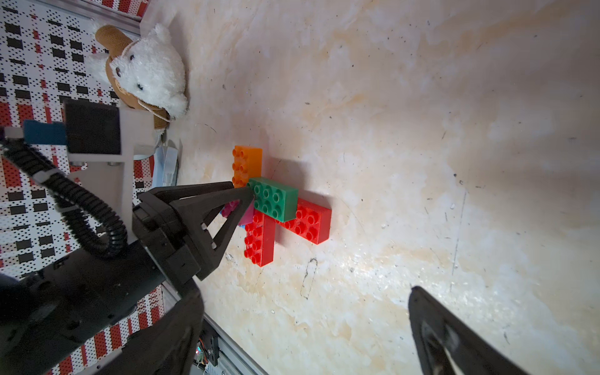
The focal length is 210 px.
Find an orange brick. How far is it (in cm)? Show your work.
Location: (247, 166)
Endpoints: (232, 166), (261, 166)
Apparent size = 261 - 232 = 29 px
Physical size ≈ 3.5 cm
Depth = focal length * physical size / apparent size = 210 * 3.5 / 29 = 25.3 cm
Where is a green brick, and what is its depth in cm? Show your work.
Location: (276, 197)
Endpoints: (254, 193), (297, 208)
Apparent size = sqrt((297 - 254)^2 + (208 - 193)^2) = 46 px
Physical size ≈ 5.2 cm
Depth = focal length * physical size / apparent size = 210 * 5.2 / 46 = 23.7 cm
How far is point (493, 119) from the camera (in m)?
0.132
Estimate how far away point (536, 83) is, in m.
0.119
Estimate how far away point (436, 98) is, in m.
0.151
